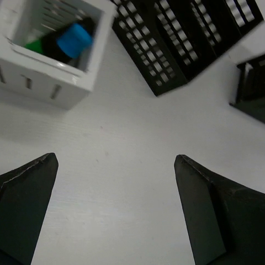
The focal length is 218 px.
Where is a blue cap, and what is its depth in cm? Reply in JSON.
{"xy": [74, 38], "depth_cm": 23.8}
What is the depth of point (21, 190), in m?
0.101
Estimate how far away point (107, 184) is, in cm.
36.2
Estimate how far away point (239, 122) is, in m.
0.502
